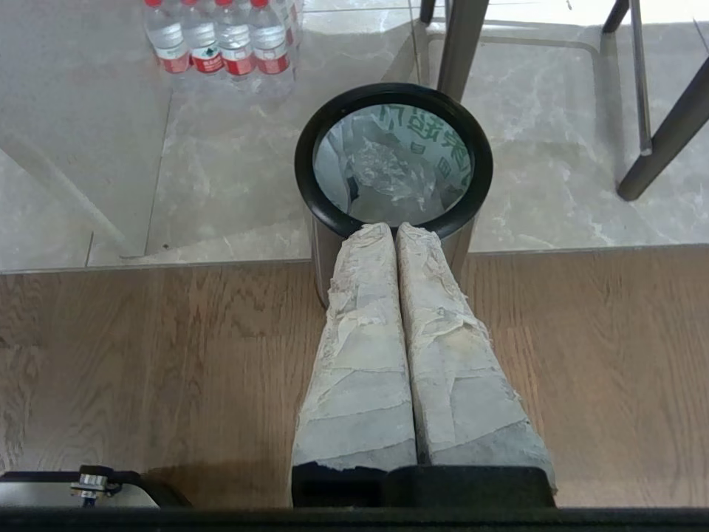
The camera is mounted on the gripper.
Compute the depth of the spot at pixel (313, 293) in camera coordinates. Give it in millimetres. Return JSON.

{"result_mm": 796}

quick check: the spot at pixel (410, 78) or the spot at pixel (122, 103) closer to cam? Return JSON.

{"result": "spot at pixel (122, 103)"}

How far into the scene is the spot at pixel (277, 255), counting from the camera? Give it in millimetres. Return JSON.

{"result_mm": 822}

How far is the spot at pixel (329, 196) from the spot at pixel (280, 71)? Give it in millimetres. Return JSON.

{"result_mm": 516}

How far from the camera would you say the spot at pixel (519, 152) is? Give it in millimetres. Return JSON.

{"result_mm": 900}

In this picture, how far from the camera is the spot at pixel (280, 71)? Give it in millimetres. Return JSON.

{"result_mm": 915}

Give me the range from the camera to the spot at pixel (329, 196). Give it in millimetres. Return JSON.

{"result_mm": 512}

